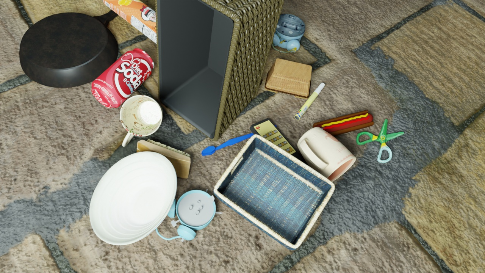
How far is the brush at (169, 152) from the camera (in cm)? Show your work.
Opposite edges: (136, 147), (190, 168)
True size parallel to the image plane ≈ 11.8 cm
Size in pixels = √((190 - 136)² + (168 - 147)²) = 58 px
Focal length ≈ 350 px
Distance = focal length × true size / size in pixels = 350 × 11.8 / 58 = 71.2 cm
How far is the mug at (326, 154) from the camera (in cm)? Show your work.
Opposite edges: (302, 134), (345, 172)
True size parallel to the image plane ≈ 11.8 cm
Size in pixels = √((345 - 302)² + (172 - 134)²) = 57 px
Distance = focal length × true size / size in pixels = 350 × 11.8 / 57 = 72.5 cm
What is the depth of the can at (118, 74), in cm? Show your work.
Opposite edges: (97, 100), (149, 55)
True size parallel to the image plane ≈ 15.6 cm
Size in pixels = √((149 - 97)² + (100 - 55)²) = 69 px
Distance = focal length × true size / size in pixels = 350 × 15.6 / 69 = 79.1 cm
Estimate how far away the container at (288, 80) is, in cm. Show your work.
Opposite edges: (267, 72), (310, 82)
True size parallel to the image plane ≈ 10.7 cm
Size in pixels = √((310 - 267)² + (82 - 72)²) = 44 px
Distance = focal length × true size / size in pixels = 350 × 10.7 / 44 = 85.1 cm
